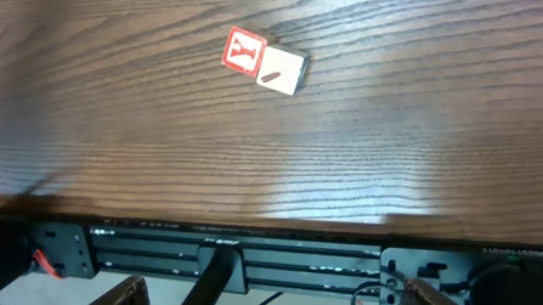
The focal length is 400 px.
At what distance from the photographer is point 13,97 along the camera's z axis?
414mm

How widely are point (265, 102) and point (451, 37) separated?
0.505 feet

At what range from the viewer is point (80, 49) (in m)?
0.374

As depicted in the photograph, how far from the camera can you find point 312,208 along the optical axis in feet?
1.200

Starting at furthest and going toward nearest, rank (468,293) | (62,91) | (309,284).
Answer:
(62,91), (309,284), (468,293)

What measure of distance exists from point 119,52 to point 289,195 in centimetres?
20.5

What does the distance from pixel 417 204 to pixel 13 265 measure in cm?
41.3

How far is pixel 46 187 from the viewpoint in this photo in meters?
0.445

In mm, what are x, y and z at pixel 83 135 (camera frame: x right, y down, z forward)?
(-195, -18, 407)

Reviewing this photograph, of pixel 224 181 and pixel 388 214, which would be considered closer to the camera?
pixel 388 214

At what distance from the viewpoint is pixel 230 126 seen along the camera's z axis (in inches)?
14.17

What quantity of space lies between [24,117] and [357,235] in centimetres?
36.4

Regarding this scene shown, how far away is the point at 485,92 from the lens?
0.967ft

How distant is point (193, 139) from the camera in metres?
0.374

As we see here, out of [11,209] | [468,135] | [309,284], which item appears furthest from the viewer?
[11,209]

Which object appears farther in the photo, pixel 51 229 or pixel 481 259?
pixel 51 229

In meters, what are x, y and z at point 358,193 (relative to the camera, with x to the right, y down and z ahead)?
(0.077, 0.037, 0.349)

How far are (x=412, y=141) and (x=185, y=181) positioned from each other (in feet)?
0.710

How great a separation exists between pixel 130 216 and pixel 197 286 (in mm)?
129

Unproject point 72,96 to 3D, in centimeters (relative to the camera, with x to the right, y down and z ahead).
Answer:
(-20.0, -5.6, 39.5)

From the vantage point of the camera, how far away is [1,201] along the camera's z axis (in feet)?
1.546

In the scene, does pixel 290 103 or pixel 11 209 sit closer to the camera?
pixel 290 103

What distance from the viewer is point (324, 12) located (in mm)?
306
